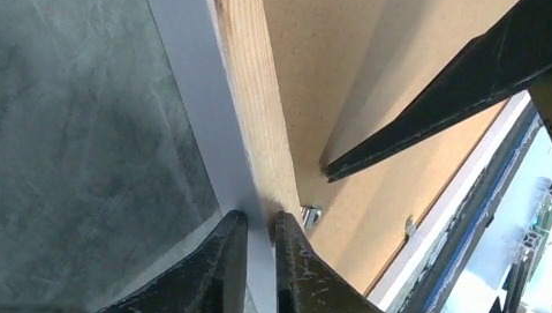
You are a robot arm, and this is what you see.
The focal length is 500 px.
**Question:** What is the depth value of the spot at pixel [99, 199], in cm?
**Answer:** 12cm from the camera.

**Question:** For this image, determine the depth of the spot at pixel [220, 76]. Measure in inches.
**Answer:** I'd estimate 4in.

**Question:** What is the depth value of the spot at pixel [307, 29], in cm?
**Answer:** Maybe 15cm.

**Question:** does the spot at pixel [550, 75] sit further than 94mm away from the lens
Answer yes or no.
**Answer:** yes

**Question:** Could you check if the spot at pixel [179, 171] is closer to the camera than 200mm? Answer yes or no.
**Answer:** yes

